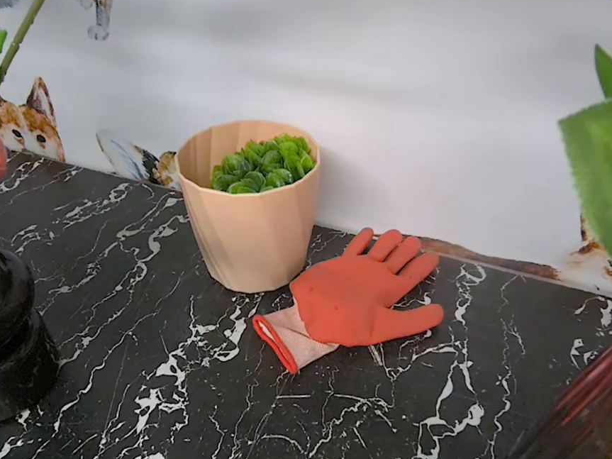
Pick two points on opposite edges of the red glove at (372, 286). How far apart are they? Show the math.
True size ≈ 19.6 cm
Edges: (254, 325), (436, 266)
Size in pixels = √((436 - 254)² + (325 - 266)²) = 191 px
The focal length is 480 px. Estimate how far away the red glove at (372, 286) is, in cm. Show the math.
Distance = focal length × true size / size in pixels = 480 × 19.6 / 191 = 49.3 cm
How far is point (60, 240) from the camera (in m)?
0.547
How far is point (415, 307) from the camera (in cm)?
47.0
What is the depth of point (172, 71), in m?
0.567
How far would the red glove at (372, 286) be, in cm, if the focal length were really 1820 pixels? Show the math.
Distance = focal length × true size / size in pixels = 1820 × 19.6 / 191 = 186.8 cm
